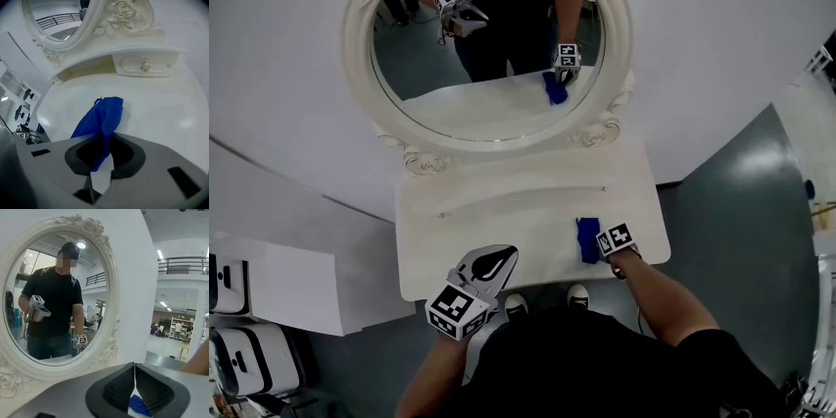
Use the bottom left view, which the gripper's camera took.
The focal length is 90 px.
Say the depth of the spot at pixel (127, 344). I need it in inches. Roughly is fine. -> 25 inches
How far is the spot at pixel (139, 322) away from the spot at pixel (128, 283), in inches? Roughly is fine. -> 15 inches
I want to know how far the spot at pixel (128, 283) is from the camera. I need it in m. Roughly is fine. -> 0.56 meters
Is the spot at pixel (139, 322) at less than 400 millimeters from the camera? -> No
